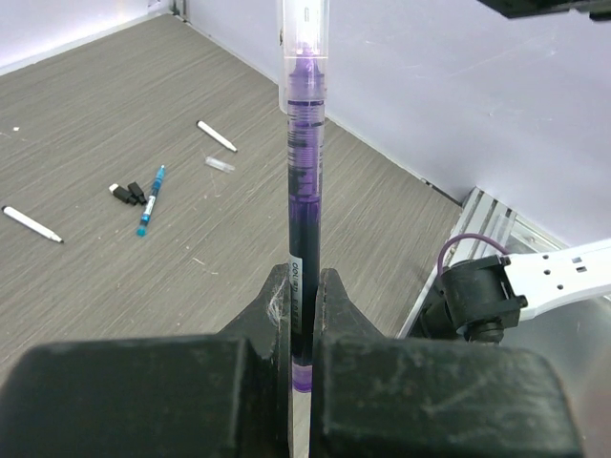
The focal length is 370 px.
1. distance from camera to the point at (479, 280)?
0.403 m or so.
2. Farther one, the point at (272, 178) or the point at (318, 17)?
The point at (272, 178) is deeper.
3. Which of the point at (441, 218) or the point at (204, 40) is the shorter distance from the camera?
It looks like the point at (441, 218) is nearer.
4. What's the camera's distance to the point at (41, 93)?
It's 0.567 m away.
5. Depth estimate for the point at (169, 139), please.
Looks like 0.580 m.
6. How far is the point at (318, 17) to the point at (479, 280)?
About 0.381 m, straight-line.
